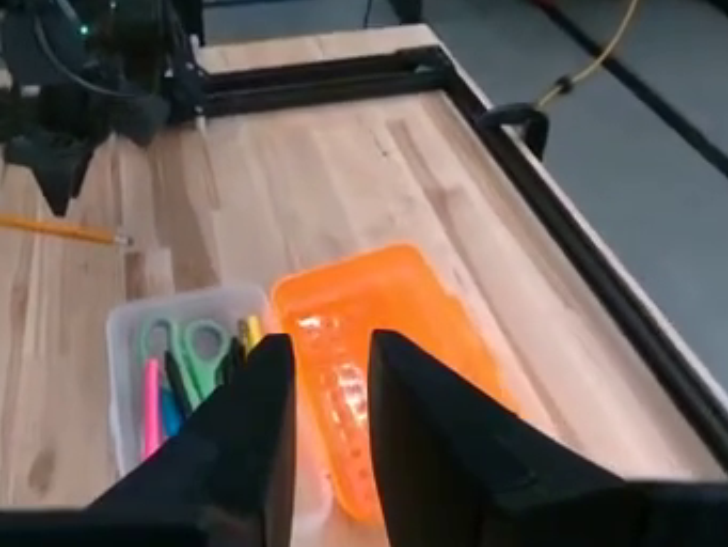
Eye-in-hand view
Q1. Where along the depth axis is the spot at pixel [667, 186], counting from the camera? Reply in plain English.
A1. The depth of the spot at pixel [667, 186] is 2238 millimetres.

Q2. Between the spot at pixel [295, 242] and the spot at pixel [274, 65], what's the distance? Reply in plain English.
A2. Taking depth into account, the spot at pixel [295, 242] and the spot at pixel [274, 65] are 349 millimetres apart.

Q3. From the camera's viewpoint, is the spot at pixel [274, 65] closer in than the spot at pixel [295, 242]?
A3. No

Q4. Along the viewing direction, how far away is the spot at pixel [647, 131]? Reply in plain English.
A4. The depth at the spot at pixel [647, 131] is 2463 millimetres.

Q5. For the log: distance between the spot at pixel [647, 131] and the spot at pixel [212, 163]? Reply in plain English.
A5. From the spot at pixel [647, 131] to the spot at pixel [212, 163] it is 2074 millimetres.

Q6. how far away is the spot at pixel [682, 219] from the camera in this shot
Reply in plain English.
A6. From the lens, the spot at pixel [682, 219] is about 2130 millimetres away.

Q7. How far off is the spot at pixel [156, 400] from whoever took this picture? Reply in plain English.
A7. Judging by eye, the spot at pixel [156, 400] is 495 millimetres from the camera.

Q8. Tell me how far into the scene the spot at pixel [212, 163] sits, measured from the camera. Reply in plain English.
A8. Seen from the camera, the spot at pixel [212, 163] lies at a depth of 748 millimetres.

